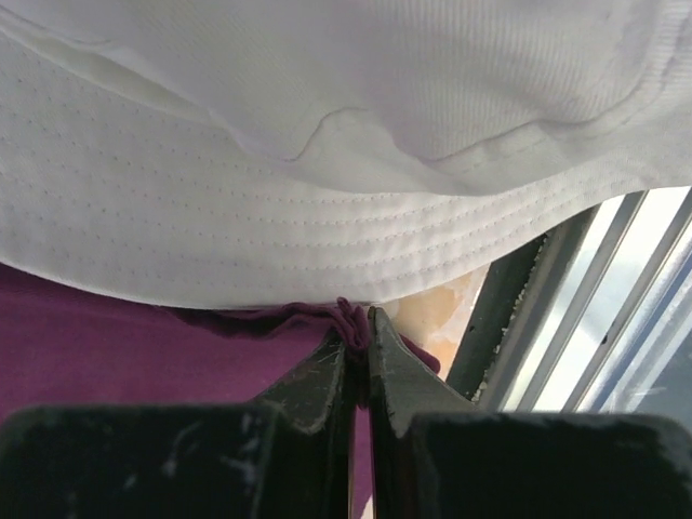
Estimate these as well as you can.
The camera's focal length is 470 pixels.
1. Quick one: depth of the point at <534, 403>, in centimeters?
24.1
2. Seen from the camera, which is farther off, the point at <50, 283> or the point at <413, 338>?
point at <413, 338>
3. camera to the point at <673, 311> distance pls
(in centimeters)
22.0
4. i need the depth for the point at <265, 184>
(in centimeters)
13.8
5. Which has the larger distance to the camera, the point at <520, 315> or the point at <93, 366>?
point at <520, 315>
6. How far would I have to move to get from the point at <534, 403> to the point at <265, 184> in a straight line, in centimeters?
18.9
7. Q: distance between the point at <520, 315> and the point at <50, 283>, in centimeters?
18.9
